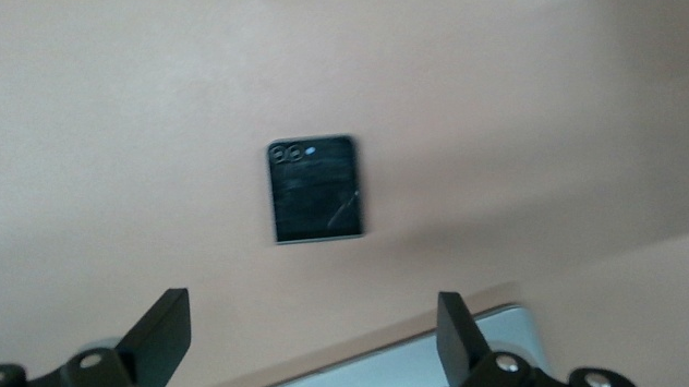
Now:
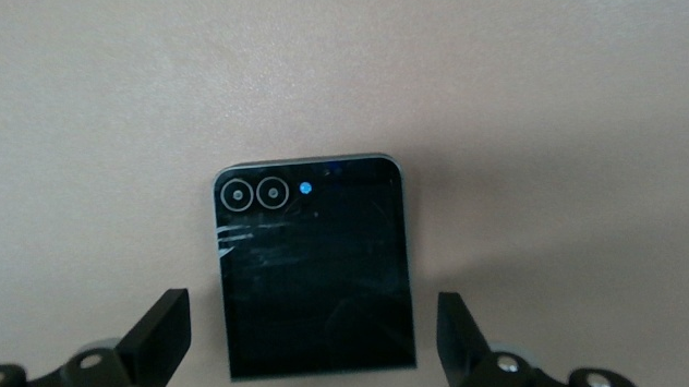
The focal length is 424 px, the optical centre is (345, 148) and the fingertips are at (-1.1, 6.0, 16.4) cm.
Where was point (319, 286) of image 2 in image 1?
[318, 198]
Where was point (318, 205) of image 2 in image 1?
[316, 159]
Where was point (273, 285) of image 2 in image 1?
[295, 197]
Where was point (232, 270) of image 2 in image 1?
[276, 190]
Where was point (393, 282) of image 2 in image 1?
[351, 196]
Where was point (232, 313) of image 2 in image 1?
[277, 210]
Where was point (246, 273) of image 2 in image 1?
[283, 191]
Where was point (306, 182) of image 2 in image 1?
[311, 147]
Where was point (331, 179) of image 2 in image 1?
[322, 146]
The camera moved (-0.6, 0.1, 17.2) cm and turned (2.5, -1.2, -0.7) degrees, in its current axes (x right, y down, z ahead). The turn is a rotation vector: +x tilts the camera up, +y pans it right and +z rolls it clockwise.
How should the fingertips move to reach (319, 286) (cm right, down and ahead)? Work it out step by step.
Same point in image 1: (318, 198)
Lens distortion: small
Without the rotation = (318, 198) rotated by (-2.5, 1.2, 0.7) degrees = (326, 217)
Parallax in y = 217 - 286 = -69 px
Pixels from centre = 217 - 148 = 69 px
Depth = (focal length * move down - pixels from centre * move ahead) / parallax = (424 * 0.1 - 69 * 17.2) / (-69) = (42.4 - 1186.8) / (-69) = -1144.4 / (-69) = 16.6 cm
Right of the camera = (x - centre x) * depth / focal length = (319 - 345) * 16.6 / 424 = -1.0 cm
Down from the camera = (y - centre y) * depth / focal length = (286 - 148) * 16.6 / 424 = 5.4 cm
Offset = (right, down, depth) - fingertips = (-1.0, 5.4, 16.6) - (-1.1, 6.0, 16.4) = (0.1, -0.6, 0.2) cm
Would the fingertips close on that exact spot? yes
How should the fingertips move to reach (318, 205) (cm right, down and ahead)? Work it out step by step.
Same point in image 1: (316, 159)
Lens distortion: small
Without the rotation = (316, 159) rotated by (-2.5, 1.2, 0.7) degrees = (325, 177)
Parallax in y = 177 - 205 = -28 px
Pixels from centre = 177 - 148 = 29 px
Depth = (focal length * move down - pixels from centre * move ahead) / parallax = (424 * 0.1 - 29 * 17.2) / (-28) = (42.4 - 498.8) / (-28) = -456.4 / (-28) = 16.3 cm
Right of the camera = (x - centre x) * depth / focal length = (318 - 345) * 16.3 / 424 = -1.0 cm
Down from the camera = (y - centre y) * depth / focal length = (205 - 148) * 16.3 / 424 = 2.2 cm
Offset = (right, down, depth) - fingertips = (-1.0, 2.2, 16.3) - (-1.1, 6.0, 16.4) = (0.1, -3.8, -0.1) cm
Would the fingertips close on that exact spot? no
